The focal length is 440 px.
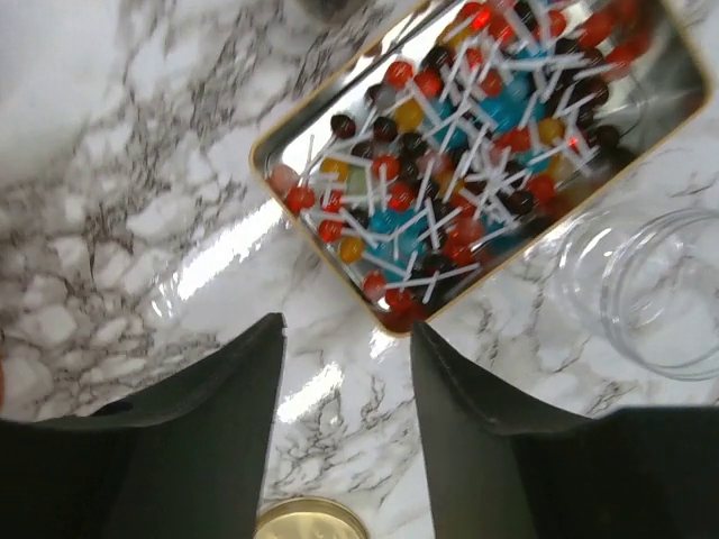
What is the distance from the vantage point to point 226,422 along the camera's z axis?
0.291ft

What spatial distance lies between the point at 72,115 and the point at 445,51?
19.9cm

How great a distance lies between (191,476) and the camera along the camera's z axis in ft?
0.235

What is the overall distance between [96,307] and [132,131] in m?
0.102

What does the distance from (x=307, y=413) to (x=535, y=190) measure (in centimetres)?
18.6

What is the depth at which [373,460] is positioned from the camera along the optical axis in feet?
0.919

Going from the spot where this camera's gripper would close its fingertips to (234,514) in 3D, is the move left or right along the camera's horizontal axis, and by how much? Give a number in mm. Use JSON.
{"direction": "left", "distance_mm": 22}

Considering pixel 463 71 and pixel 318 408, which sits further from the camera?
pixel 318 408

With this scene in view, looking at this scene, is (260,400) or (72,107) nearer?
(260,400)

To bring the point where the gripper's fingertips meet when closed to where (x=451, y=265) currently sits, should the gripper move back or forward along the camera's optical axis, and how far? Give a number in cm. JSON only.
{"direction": "forward", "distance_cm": 9.4}

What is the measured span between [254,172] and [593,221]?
7.79 inches

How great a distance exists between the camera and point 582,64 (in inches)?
8.82

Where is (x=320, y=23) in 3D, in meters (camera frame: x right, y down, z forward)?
(-0.022, -0.132, 0.229)

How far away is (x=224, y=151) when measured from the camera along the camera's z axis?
9.42 inches

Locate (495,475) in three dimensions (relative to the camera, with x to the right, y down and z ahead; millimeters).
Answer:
(16, 25, 54)

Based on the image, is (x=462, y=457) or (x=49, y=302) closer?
(x=462, y=457)

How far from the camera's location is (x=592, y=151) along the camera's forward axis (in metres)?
0.235

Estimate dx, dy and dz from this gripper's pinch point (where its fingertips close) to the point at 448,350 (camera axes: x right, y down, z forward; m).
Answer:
(0.028, 0.000, -0.038)

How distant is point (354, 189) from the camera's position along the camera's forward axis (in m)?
0.235

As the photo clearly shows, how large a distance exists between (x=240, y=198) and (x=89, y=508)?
209 millimetres

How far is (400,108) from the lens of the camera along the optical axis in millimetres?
227

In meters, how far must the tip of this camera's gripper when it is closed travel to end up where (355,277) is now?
0.108

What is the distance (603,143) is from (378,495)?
0.825ft

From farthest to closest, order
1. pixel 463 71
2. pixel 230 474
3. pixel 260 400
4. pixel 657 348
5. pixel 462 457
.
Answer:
1. pixel 657 348
2. pixel 463 71
3. pixel 260 400
4. pixel 230 474
5. pixel 462 457

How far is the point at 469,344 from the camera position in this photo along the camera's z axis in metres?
0.268

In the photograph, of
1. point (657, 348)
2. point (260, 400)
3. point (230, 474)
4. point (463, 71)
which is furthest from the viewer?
point (657, 348)

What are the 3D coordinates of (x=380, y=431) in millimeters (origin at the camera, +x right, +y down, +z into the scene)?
(11, 99, 276)
